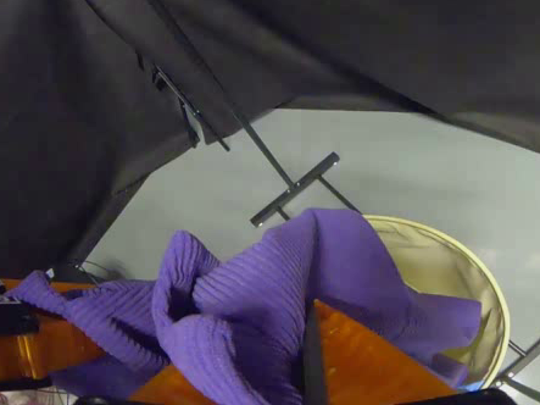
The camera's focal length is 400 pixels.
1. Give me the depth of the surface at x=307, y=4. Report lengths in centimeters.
around 68.8cm
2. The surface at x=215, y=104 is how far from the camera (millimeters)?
around 1104mm
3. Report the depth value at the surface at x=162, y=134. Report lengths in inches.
around 50.1in
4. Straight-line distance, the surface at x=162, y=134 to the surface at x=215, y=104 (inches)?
around 10.8in
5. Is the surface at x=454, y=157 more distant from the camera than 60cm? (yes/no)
yes
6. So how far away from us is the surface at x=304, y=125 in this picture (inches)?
around 41.3in
